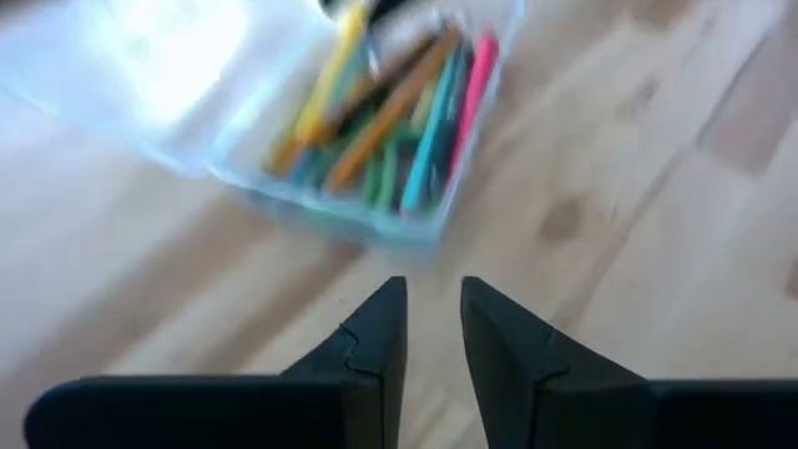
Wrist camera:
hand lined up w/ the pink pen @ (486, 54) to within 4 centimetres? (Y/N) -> N
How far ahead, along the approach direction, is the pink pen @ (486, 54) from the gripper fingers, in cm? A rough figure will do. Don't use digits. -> twenty-one centimetres
